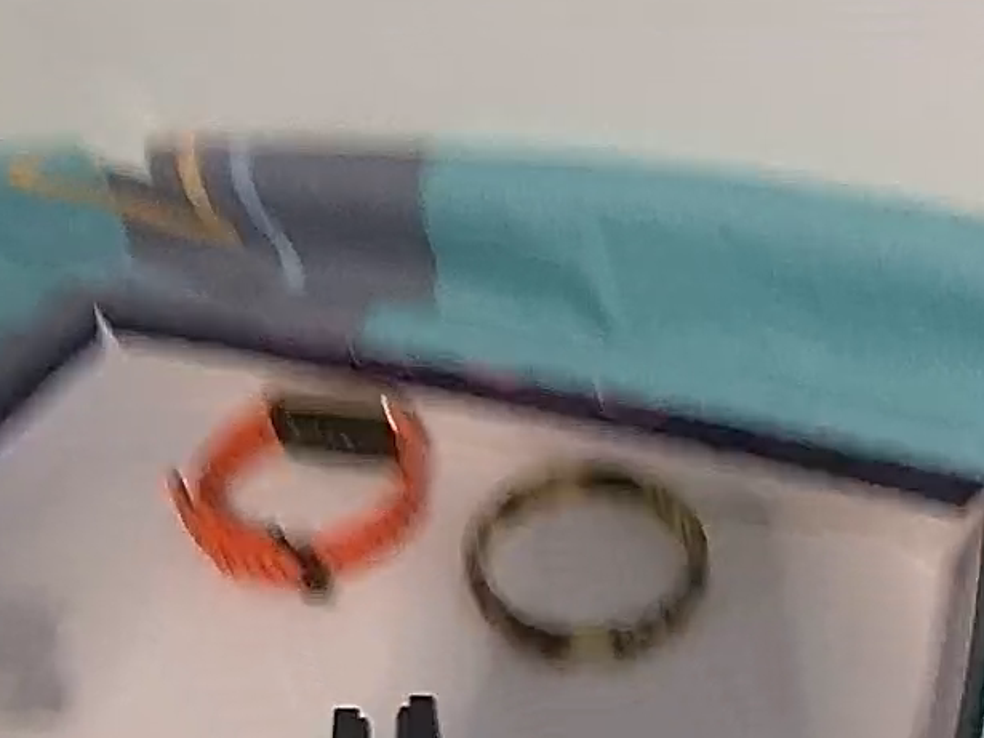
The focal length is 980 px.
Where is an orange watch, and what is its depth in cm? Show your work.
Location: (348, 431)
Endpoints: (207, 556), (416, 416)
Apparent size = sqrt((416 - 207)^2 + (556 - 416)^2) = 252 px
Real size ≈ 7.0 cm
Distance = focal length * real size / apparent size = 980 * 7.0 / 252 = 27.2 cm
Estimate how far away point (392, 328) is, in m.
0.371
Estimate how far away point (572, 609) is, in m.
0.240
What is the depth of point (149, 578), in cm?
27.8
